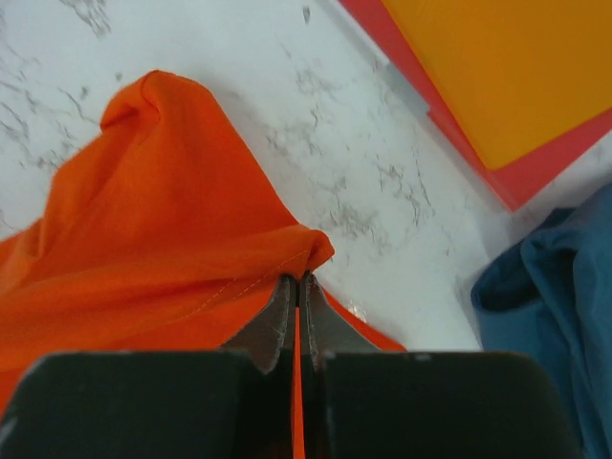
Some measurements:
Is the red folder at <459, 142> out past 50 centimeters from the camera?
no
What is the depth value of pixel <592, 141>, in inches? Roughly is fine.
Approximately 10 inches.
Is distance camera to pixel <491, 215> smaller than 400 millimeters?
yes
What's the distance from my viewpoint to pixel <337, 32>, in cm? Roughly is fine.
Pixel <337, 32> sits about 27 centimeters away.
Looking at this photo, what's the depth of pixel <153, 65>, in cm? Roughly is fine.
Looks like 26 centimeters.
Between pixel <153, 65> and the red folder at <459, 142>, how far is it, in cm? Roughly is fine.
Close to 22 centimeters.
